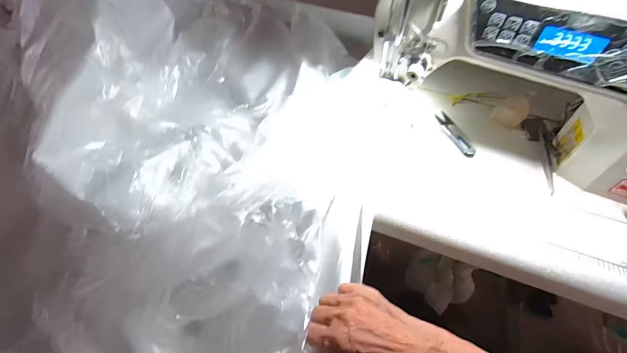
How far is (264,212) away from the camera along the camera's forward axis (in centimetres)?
33.9

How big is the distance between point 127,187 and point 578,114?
55.4 centimetres

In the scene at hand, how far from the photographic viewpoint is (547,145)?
45.1 cm

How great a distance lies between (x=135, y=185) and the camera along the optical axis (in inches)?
13.55

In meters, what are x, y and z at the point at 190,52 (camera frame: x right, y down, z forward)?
(-0.178, -0.179, 0.471)

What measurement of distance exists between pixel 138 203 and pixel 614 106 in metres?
0.51

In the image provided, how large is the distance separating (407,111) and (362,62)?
0.10 m

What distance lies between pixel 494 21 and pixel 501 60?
44mm

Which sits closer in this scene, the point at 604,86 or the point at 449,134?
the point at 604,86

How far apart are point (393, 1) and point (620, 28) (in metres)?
0.21

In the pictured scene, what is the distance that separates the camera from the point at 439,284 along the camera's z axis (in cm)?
52.4

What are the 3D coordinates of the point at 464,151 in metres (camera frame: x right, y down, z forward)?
(0.212, -0.035, 0.456)

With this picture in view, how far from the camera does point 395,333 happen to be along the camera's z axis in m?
0.30

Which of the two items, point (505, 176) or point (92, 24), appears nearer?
point (92, 24)

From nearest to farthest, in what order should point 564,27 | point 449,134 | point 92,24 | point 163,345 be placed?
point 564,27 → point 92,24 → point 163,345 → point 449,134

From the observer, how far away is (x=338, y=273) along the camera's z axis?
0.38m

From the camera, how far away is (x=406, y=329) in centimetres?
30.3

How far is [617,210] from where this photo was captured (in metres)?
0.39

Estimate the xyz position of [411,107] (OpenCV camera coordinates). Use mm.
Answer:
(154, -109, 510)

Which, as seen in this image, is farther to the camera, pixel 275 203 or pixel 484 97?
pixel 484 97

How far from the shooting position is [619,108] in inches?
13.26

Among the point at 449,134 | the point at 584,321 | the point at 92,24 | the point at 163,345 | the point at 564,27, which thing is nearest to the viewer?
the point at 564,27

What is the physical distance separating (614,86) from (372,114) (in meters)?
0.27
